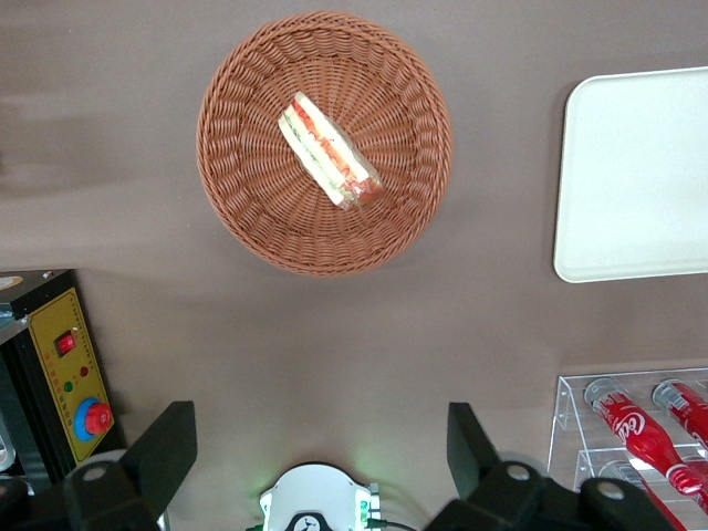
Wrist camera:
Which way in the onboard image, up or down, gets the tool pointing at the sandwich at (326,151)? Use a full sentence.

In the wrist camera image, pointing straight at the sandwich at (326,151) requires the gripper to move up.

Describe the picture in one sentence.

A robot's gripper is over a grey surface with a wrapped sandwich in a round wicker basket, a white tray, a clear container of red bottles, and a black and yellow control box with buttons.

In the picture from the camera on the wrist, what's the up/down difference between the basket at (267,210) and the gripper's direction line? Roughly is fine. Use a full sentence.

The up/down offset of the basket at (267,210) from the tool axis, in the gripper's own frame, is 6 cm up.

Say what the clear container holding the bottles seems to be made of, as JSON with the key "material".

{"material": "clear plastic"}

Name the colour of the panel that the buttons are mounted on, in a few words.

Yellow

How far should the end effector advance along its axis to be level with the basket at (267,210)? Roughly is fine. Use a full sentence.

Only counting the approach direction, the basket at (267,210) is forward of the fingertip plane by 41 cm.

